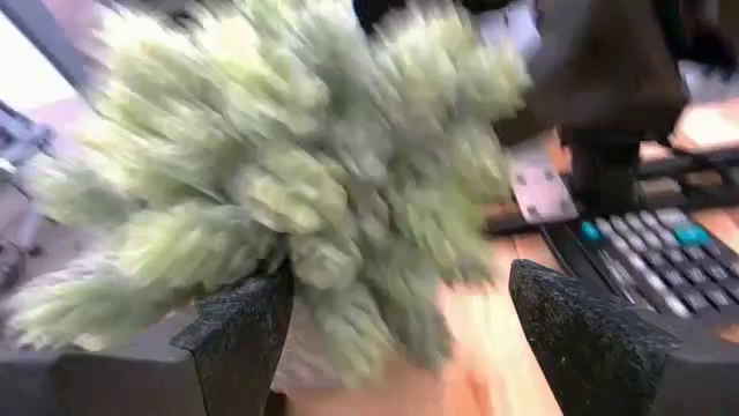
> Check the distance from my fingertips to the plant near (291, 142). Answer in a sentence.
Distance from the claw tips to the plant near (291, 142) is estimated at 50 millimeters.
